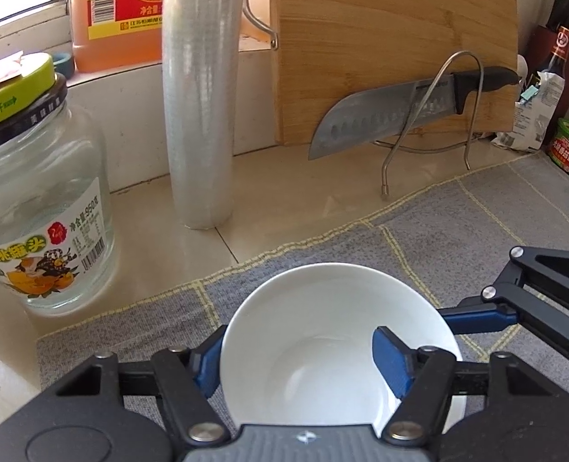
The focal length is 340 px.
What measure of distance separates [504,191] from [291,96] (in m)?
0.30

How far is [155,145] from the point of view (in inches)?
10.92

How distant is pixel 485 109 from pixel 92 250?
1.390ft

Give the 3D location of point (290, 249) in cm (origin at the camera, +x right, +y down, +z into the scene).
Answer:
(0.4, 1.4, 24.8)

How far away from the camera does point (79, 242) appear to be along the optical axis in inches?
6.69

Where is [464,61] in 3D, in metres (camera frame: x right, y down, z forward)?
(0.189, -0.186, 0.294)

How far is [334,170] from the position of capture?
333 mm

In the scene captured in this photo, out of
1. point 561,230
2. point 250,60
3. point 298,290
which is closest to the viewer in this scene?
point 298,290

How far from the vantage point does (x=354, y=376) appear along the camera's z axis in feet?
0.53

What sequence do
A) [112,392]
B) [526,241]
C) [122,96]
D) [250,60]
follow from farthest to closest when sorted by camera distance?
1. [526,241]
2. [250,60]
3. [122,96]
4. [112,392]

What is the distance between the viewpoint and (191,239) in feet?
0.82

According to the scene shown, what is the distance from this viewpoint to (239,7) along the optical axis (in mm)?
167

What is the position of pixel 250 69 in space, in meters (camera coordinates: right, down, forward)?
(-0.032, -0.144, 0.277)

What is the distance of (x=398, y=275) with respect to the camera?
0.799ft

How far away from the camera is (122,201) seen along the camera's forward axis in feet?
0.90

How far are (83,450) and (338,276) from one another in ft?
0.46

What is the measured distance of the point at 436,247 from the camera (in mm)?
268

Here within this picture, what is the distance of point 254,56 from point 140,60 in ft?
0.32

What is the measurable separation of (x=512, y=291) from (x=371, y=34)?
224mm

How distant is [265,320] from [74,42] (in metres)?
0.25

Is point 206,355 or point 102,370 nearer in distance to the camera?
point 102,370

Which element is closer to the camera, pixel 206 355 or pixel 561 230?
pixel 206 355

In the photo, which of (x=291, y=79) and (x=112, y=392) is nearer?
(x=112, y=392)
